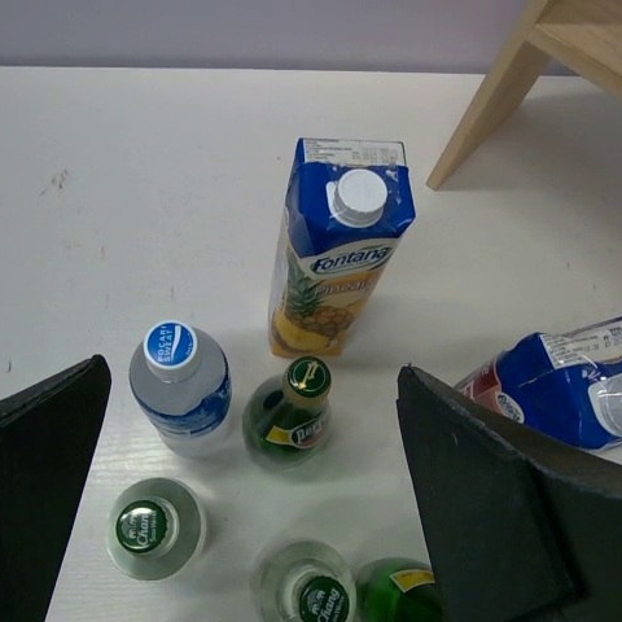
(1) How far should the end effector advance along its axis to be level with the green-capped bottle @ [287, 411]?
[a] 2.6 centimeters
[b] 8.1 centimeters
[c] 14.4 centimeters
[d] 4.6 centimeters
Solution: b
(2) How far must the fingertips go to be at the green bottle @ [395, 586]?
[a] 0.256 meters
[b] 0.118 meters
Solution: a
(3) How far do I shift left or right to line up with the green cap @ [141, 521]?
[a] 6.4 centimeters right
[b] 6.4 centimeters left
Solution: b
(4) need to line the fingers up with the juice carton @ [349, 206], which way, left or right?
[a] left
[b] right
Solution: b
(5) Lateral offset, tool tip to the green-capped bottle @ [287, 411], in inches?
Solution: 0.6 inches right
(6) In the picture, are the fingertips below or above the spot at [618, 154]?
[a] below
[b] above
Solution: a
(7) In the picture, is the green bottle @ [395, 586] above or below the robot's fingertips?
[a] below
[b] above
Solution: a
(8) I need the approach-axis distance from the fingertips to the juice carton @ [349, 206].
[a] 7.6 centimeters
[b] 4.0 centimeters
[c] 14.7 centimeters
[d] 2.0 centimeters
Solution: c
